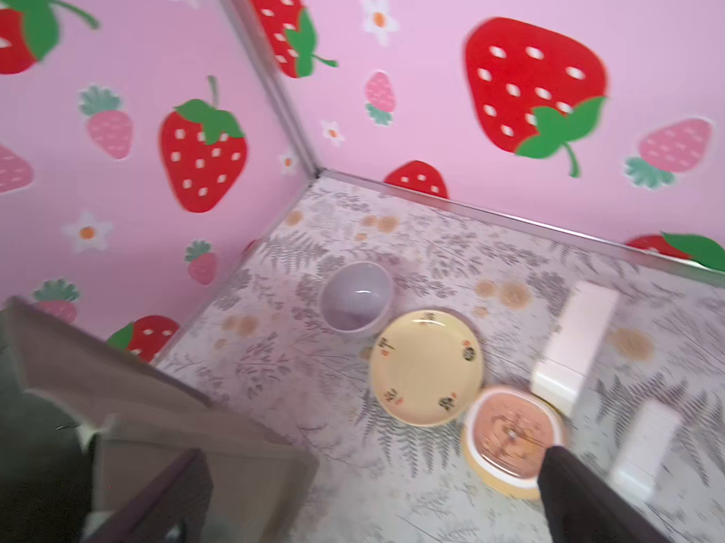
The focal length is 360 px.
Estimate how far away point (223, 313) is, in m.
0.657
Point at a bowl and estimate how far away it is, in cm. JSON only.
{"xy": [358, 292], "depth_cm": 55.7}
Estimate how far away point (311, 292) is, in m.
0.625
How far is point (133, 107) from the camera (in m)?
0.550
